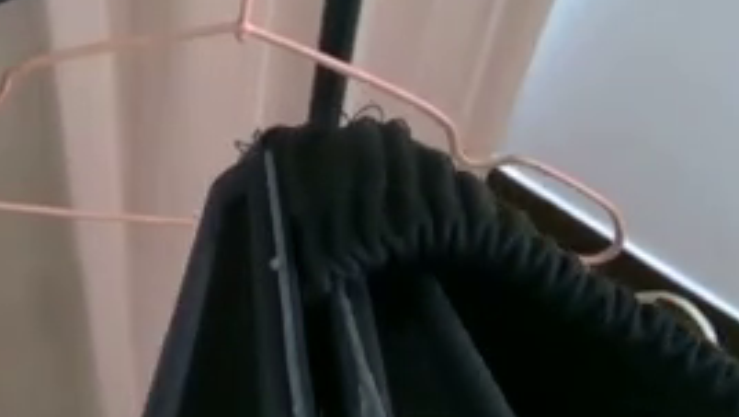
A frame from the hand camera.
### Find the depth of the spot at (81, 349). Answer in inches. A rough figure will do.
It's 39 inches away.

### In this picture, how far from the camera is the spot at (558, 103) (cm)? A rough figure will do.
The depth is 172 centimetres.

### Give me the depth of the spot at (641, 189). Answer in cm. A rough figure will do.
Maybe 171 centimetres.

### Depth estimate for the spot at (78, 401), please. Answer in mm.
Roughly 1070 millimetres from the viewpoint.

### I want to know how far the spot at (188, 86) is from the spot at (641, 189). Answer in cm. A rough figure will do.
I'd say 109 centimetres.

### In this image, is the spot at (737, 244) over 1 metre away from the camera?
Yes.

